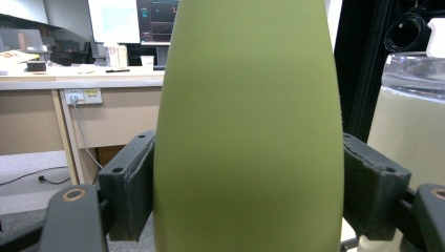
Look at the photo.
At what distance from the camera does the tumbler at pixel (410, 137) appear? -> around 111 mm
what depth is the green bottle at pixel (247, 131) at -> around 62 mm
How much distance separates the camera from the spot at pixel (250, 142)? -> around 62 mm
Is the spot at pixel (284, 122) out past 25 mm from the camera? -> yes
Is the spot at pixel (212, 198) nearer than 100 mm to the camera or not? -> yes
What's the spatial distance between the tumbler at pixel (410, 137) and the green bottle at pixel (247, 131)? -> around 99 mm
I'd like the distance from the camera to the spot at pixel (94, 36). -> around 3425 mm
Estimate the distance between the camera and the spot at pixel (136, 97). -> around 1284 mm
